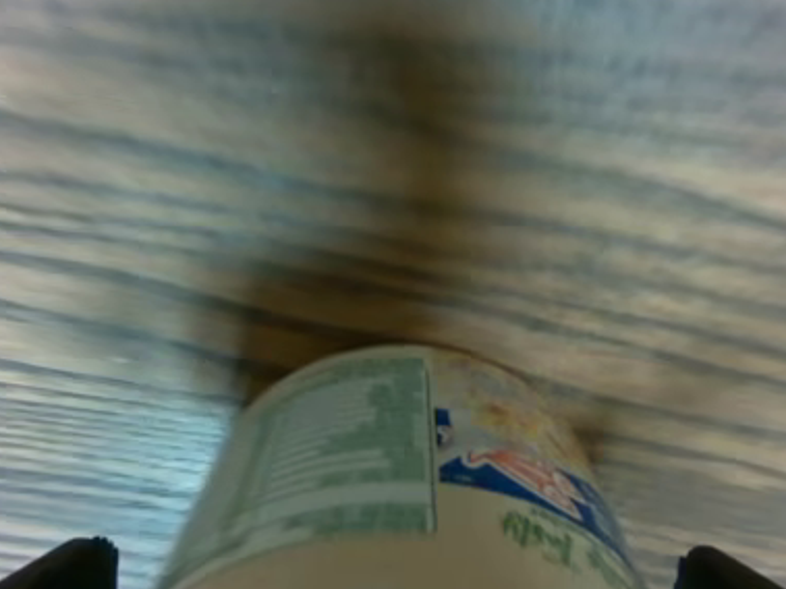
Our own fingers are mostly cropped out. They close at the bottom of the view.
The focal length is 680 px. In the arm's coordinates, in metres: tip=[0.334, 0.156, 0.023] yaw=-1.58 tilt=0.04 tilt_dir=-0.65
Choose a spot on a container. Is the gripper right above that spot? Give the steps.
Container: pixel (401, 554)
Going straight down, the gripper lands at: (394, 464)
Error right in the image ≈ 0.000 m
Error up in the image ≈ 0.021 m (measured in the arm's xy plane; from this camera angle, the point appears below the landing spot)
Image right, in the arm's axes = (cos(yaw), sin(yaw)) = (cos(-1.58), sin(-1.58)) = (-0.009, -1.000)
Image up, in the arm's axes = (-sin(yaw), cos(yaw)) = (1.000, -0.009)
Move = error right × image right + error up × image up = 0.000 × (-0.009, -1.000) + 0.021 × (1.000, -0.009) = (0.021, 0.000) m
Goal = tip + move = (0.334, 0.156) + (0.021, 0.000) = (0.355, 0.156) m
Length of the move = √(0.021² + 0.000²) = 0.021 m
Lined up (within 0.02 m)? 0.021 ≥ 0.02, so no
